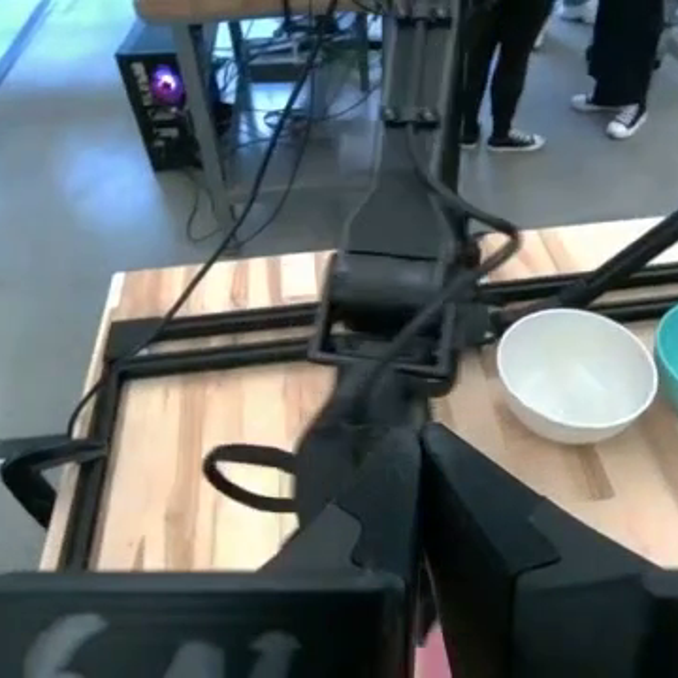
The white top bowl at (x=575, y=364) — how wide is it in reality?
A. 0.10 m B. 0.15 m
B. 0.15 m
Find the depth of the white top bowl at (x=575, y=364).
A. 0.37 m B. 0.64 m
B. 0.64 m
